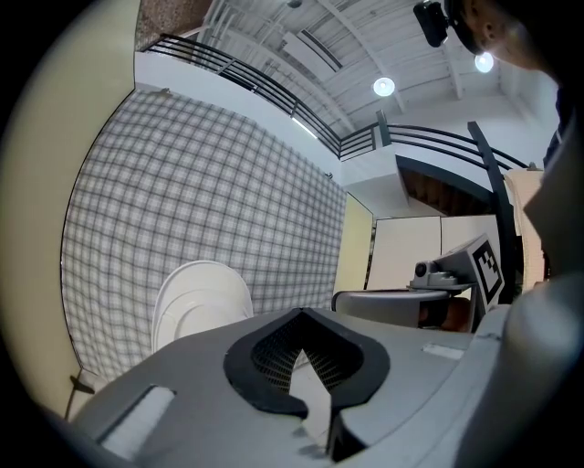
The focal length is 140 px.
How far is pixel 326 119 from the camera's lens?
2852mm

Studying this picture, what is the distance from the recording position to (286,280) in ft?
2.849

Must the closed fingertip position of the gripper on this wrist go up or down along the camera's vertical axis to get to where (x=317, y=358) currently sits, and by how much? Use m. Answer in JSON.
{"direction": "down", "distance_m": 0.035}

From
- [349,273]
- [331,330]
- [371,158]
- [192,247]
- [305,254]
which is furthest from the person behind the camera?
[371,158]

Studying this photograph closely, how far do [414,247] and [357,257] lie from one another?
78.9cm

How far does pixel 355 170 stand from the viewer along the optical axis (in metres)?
2.310

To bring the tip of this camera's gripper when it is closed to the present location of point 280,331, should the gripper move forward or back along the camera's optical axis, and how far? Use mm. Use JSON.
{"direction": "back", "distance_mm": 34}

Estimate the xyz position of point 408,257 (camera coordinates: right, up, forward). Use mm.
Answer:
(1416, -280, 1409)

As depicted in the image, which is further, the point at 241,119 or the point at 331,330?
the point at 241,119

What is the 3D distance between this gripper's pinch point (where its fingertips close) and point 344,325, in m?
0.044

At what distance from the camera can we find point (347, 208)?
1.351 meters

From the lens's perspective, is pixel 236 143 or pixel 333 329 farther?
pixel 236 143

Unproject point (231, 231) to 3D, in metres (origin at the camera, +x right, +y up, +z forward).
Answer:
(-0.311, 0.015, 0.650)

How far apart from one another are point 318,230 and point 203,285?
2.801 feet

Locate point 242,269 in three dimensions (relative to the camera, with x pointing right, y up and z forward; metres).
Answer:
(-0.269, -0.180, 0.684)

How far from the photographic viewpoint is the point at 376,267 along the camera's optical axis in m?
1.691

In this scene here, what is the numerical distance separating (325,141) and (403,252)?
8.457ft

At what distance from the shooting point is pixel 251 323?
0.262 ft

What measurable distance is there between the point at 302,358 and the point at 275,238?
42.69 inches

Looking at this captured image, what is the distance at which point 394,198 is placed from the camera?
7.644ft

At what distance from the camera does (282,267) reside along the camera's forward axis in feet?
2.793

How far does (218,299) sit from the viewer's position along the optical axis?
39.6 centimetres

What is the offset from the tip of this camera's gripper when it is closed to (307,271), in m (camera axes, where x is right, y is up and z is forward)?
(0.089, -0.220, 0.881)

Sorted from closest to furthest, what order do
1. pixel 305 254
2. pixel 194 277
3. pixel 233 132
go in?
pixel 194 277 < pixel 233 132 < pixel 305 254

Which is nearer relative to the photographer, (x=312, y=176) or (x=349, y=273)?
(x=312, y=176)

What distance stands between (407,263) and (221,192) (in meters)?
2.004

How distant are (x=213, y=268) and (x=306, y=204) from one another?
74.2 cm
